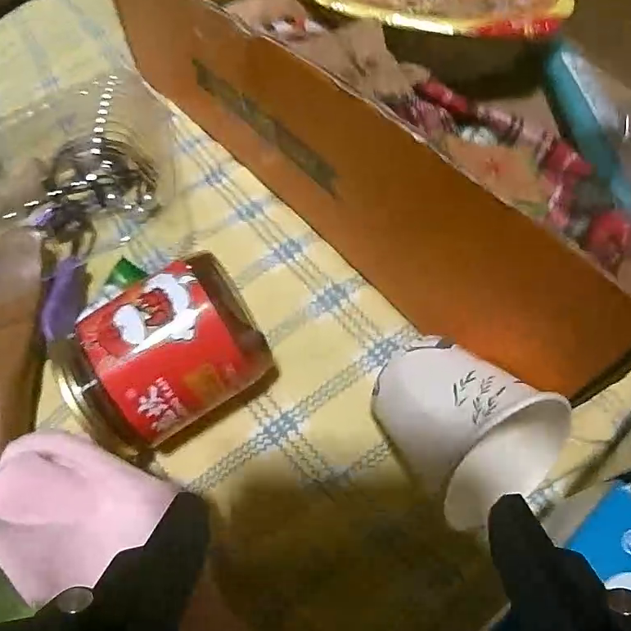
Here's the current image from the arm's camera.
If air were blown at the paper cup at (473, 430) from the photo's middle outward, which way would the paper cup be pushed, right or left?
right

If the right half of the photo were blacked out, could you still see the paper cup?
no

